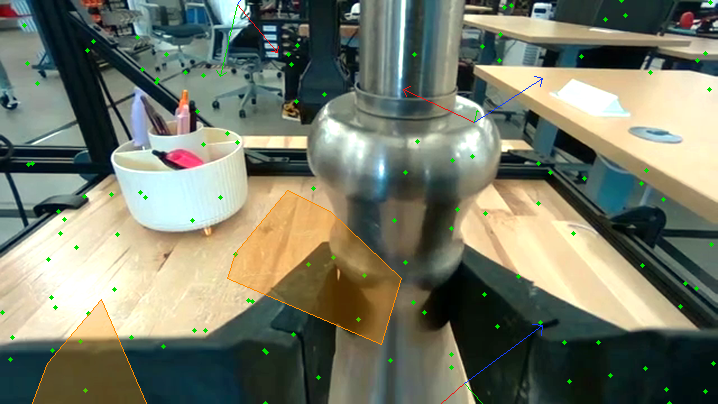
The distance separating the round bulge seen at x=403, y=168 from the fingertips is 2.0 inches.
